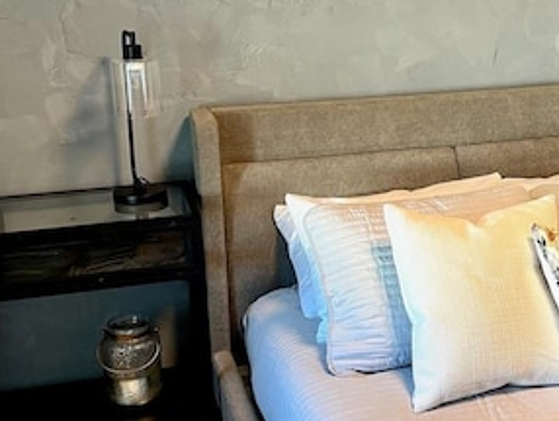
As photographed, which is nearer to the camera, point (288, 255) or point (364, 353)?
point (364, 353)

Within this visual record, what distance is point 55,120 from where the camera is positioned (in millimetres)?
2911

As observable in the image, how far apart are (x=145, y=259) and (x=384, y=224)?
26.8 inches

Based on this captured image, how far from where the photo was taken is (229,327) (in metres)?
2.94

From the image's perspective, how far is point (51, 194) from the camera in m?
2.95

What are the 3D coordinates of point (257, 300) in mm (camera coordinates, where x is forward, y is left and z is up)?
(2932, 63, -263)

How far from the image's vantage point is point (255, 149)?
9.57 ft

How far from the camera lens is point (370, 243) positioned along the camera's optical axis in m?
2.49

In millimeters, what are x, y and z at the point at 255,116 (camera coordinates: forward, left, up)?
(2899, 69, 274)

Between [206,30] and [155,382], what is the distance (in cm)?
104

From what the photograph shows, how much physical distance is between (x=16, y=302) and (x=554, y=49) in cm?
185

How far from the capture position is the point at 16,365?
10.0ft

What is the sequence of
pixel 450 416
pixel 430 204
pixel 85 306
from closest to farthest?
1. pixel 450 416
2. pixel 430 204
3. pixel 85 306

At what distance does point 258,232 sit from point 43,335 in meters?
0.72

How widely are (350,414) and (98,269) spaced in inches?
34.2

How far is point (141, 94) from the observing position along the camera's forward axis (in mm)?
2813

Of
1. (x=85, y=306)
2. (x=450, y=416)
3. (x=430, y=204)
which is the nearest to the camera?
(x=450, y=416)

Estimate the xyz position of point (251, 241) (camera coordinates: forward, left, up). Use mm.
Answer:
(2902, 79, -90)

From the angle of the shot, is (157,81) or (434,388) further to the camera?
(157,81)

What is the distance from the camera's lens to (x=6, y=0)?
2796 mm

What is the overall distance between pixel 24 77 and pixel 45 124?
0.14 meters

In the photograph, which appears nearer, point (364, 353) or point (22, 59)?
point (364, 353)

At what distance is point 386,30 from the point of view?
3.02 meters
